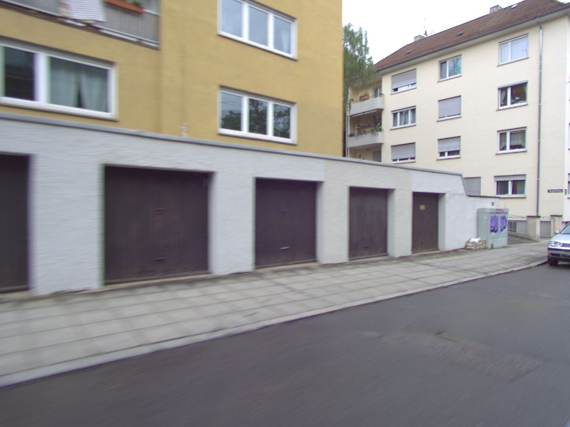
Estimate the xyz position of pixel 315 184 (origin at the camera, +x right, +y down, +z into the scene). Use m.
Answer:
(0.81, -0.75, 9.89)

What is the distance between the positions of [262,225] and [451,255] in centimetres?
732

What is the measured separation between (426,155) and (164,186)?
2624 centimetres

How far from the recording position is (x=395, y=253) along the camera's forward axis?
1172 cm

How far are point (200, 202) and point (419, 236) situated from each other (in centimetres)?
822

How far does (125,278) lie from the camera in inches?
275

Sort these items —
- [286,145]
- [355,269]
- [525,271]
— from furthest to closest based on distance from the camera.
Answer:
[286,145] → [525,271] → [355,269]

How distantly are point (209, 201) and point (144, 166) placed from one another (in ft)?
5.08

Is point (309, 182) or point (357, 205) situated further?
point (357, 205)

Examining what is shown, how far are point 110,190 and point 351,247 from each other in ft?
21.4

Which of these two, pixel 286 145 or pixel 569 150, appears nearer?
pixel 286 145

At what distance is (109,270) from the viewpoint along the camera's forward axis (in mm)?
6844

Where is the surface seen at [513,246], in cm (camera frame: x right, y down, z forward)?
(952, 133, 1550)

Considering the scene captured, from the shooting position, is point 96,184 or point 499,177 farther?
point 499,177

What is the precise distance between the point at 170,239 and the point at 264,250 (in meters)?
2.27

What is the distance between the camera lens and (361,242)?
11087 mm

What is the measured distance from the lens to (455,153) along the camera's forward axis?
28.8m

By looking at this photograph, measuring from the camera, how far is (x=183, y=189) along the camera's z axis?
765 cm

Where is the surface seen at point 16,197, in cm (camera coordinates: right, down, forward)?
(-417, -24, 600)

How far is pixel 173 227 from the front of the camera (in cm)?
753

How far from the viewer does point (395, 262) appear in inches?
423

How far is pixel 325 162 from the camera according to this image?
9742 millimetres

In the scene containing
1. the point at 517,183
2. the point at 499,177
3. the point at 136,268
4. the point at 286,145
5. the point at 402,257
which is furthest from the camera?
the point at 517,183
